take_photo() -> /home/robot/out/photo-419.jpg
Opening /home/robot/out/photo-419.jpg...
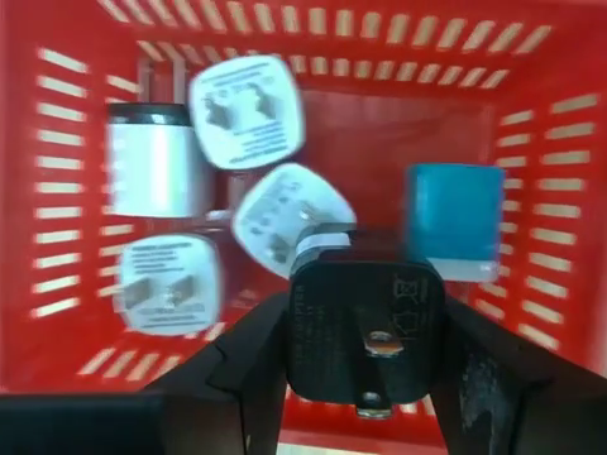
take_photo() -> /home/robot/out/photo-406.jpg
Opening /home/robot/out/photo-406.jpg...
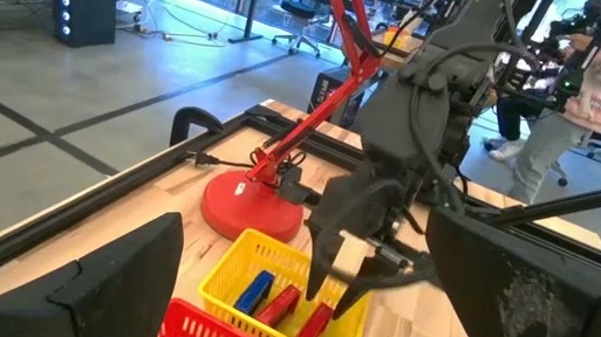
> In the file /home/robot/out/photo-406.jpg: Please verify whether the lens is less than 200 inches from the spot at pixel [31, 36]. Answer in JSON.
{"answer": true}
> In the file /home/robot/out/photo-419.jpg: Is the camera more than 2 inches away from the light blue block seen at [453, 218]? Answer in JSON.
{"answer": true}
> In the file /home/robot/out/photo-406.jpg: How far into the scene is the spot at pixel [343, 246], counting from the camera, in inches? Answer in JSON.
{"answer_in": 13}
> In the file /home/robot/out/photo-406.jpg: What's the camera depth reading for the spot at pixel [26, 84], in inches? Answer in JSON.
{"answer_in": 103}
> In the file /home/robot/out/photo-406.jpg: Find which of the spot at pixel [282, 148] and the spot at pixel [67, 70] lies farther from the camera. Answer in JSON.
{"answer": "spot at pixel [67, 70]"}
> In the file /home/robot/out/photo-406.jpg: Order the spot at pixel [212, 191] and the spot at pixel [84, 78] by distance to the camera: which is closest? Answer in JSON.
{"answer": "spot at pixel [212, 191]"}
